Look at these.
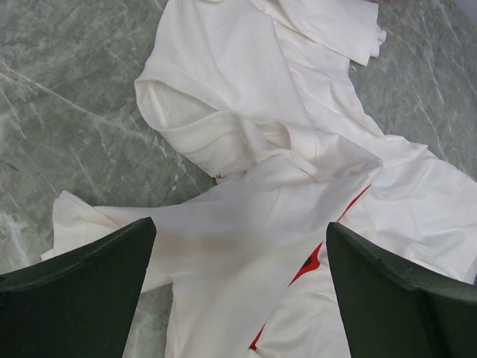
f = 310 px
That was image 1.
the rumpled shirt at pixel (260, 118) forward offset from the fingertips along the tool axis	0.174 metres
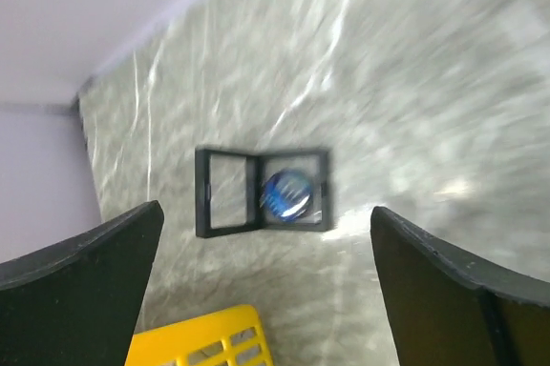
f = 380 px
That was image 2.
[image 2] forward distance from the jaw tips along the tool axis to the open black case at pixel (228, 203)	0.125 metres
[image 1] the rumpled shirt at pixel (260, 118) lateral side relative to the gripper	Right
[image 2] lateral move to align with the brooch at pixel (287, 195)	Right 0.012 metres
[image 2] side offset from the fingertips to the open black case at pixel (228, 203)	Left 0.045 metres
